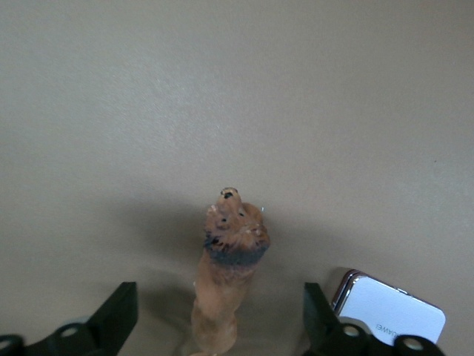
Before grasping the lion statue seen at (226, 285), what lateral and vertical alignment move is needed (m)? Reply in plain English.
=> 0.00 metres to the right and 0.01 metres up, then it's aligned.
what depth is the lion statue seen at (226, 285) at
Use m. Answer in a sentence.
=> It's 0.15 metres away.
